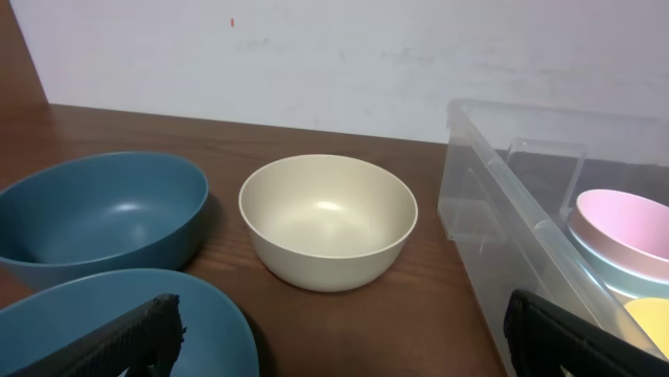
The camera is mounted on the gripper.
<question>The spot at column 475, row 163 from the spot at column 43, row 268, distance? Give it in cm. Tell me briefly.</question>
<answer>Just about 33.3 centimeters.</answer>
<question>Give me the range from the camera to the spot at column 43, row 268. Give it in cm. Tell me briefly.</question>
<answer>Estimated at 22.2 centimeters.</answer>
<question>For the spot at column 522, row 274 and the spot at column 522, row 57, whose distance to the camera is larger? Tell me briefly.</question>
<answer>The spot at column 522, row 57 sits farther back.</answer>
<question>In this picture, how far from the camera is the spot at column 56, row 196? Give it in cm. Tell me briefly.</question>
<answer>It's about 32.6 centimeters away.</answer>
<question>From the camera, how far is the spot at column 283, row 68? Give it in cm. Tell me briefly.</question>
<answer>That's 56.8 centimeters.</answer>
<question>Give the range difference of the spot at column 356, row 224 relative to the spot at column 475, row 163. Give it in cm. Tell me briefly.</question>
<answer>About 8.7 centimeters further away.</answer>
